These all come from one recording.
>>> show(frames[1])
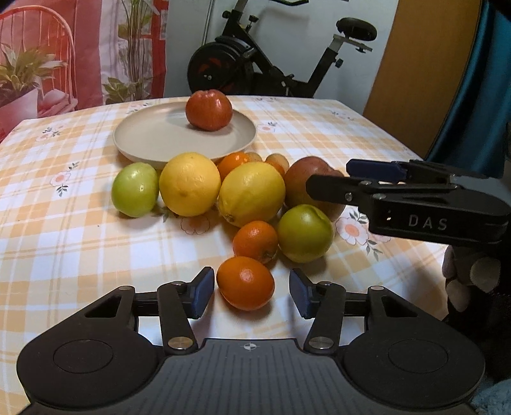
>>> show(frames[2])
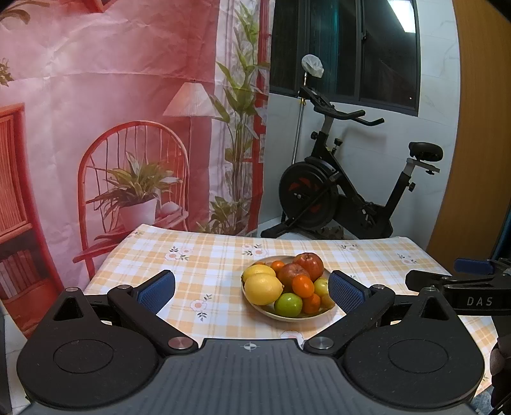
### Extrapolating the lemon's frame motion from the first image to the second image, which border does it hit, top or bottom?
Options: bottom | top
bottom

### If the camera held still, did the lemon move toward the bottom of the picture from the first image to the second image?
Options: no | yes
yes

